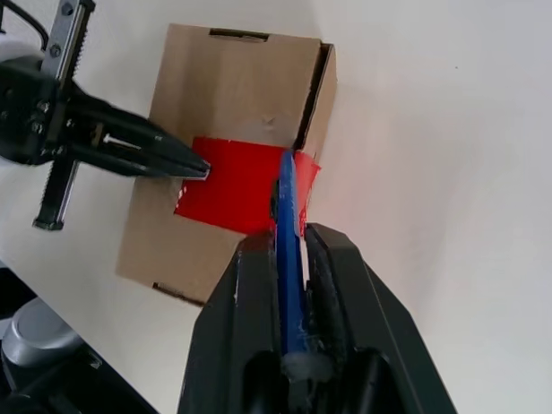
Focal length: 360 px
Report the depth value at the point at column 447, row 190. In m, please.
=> 0.217 metres from the camera.
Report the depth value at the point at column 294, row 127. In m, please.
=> 0.171 metres from the camera.
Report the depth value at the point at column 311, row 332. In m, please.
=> 0.067 metres from the camera.
